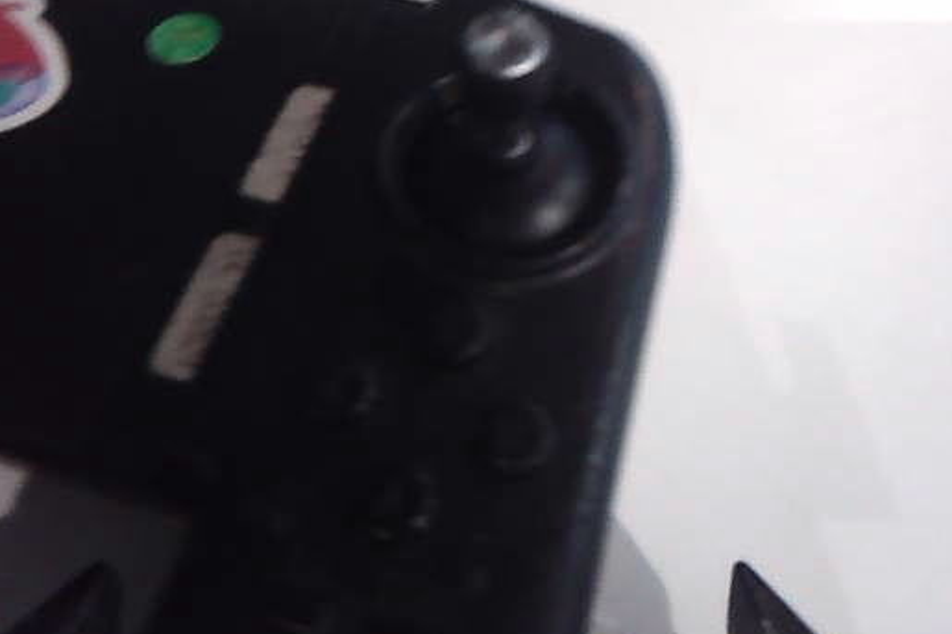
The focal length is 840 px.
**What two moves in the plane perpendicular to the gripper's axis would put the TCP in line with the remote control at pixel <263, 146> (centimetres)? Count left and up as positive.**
[2, 4]

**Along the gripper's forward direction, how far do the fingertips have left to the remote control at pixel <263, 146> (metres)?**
0.03

